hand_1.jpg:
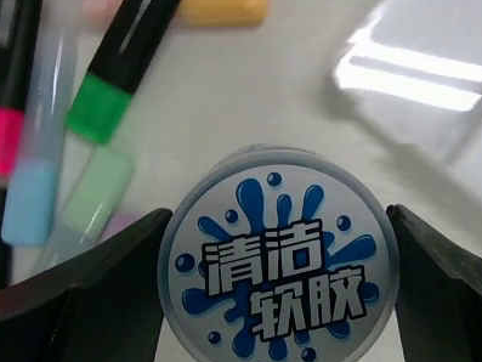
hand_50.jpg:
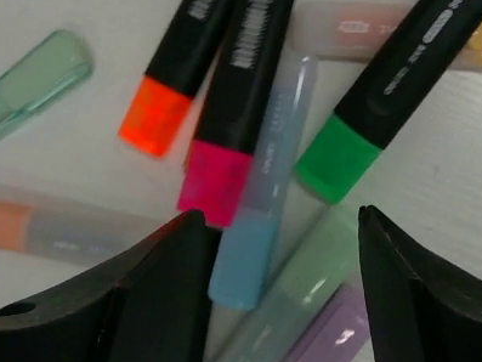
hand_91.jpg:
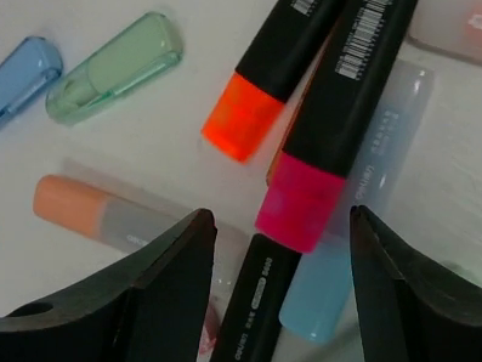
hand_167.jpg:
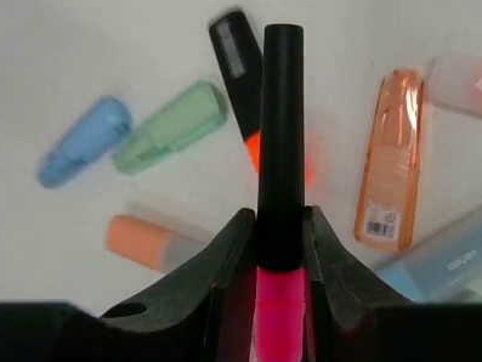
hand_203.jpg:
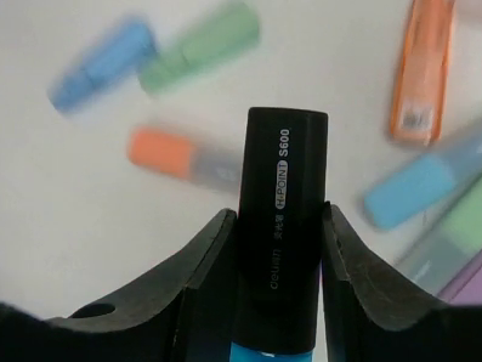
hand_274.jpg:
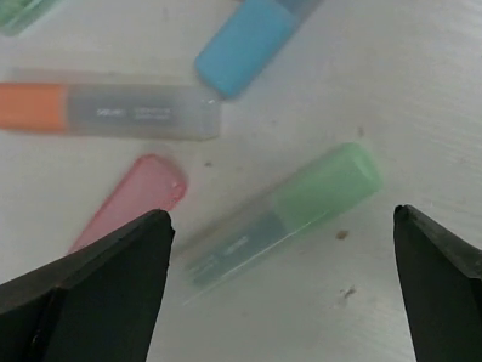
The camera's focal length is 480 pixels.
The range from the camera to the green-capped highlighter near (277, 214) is 8.5 in.
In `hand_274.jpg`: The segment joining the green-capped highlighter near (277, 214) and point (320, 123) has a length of 1.8 in.
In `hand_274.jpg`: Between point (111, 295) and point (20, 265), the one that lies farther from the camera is point (20, 265).
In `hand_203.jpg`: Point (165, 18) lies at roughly 11.9 in from the camera.
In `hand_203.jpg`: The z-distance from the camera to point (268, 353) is 5.3 in.
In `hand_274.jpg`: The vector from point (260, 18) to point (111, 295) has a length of 5.2 in.
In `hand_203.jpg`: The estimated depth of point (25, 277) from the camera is 13.3 in.
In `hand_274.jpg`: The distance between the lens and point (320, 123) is 8.1 in.
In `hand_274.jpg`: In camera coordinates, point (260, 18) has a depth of 7.7 in.
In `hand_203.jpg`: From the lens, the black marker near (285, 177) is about 5.2 in away.
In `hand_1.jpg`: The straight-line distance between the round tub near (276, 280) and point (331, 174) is 1.2 in.
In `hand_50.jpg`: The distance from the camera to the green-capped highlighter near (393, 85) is 7.2 in.
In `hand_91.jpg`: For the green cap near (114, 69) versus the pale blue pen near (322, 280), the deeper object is the green cap.
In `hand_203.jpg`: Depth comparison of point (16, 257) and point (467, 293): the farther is point (16, 257).
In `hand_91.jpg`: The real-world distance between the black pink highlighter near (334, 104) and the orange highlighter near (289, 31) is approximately 1.6 in.
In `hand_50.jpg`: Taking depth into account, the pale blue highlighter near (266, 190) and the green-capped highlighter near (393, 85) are 2.8 in apart.
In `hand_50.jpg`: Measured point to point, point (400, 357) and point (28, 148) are 9.3 in apart.
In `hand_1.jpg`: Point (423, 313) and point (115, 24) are 8.3 in apart.
